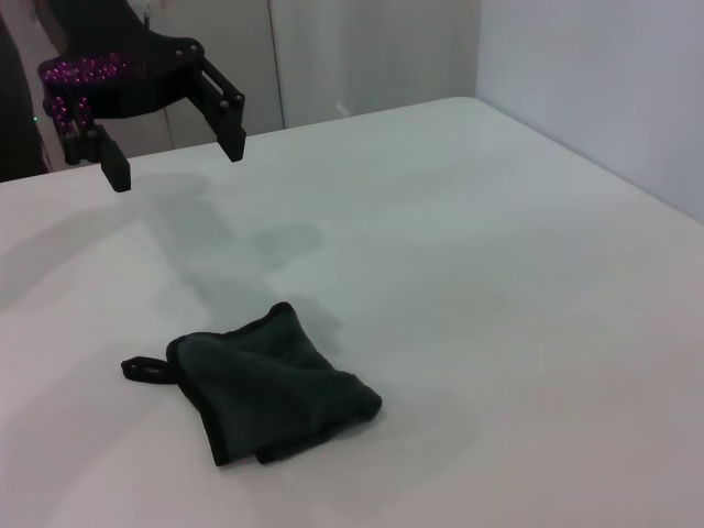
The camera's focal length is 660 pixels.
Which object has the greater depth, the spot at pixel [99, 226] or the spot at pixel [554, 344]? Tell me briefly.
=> The spot at pixel [99, 226] sits farther back.
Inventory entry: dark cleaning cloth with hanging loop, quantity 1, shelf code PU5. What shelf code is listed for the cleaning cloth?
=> PU5
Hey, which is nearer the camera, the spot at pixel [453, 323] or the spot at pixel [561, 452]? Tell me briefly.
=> The nearer one is the spot at pixel [561, 452].
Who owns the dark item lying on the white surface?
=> Can't tell from the photo.
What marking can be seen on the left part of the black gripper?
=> Sparkly pink-purple specks
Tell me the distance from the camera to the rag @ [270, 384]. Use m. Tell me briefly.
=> It's roughly 0.398 meters from the lens.
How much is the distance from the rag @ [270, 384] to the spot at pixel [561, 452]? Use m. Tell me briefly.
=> Somewhere around 0.172 meters.
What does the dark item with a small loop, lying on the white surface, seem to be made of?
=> It seems to be made of soft fabric.
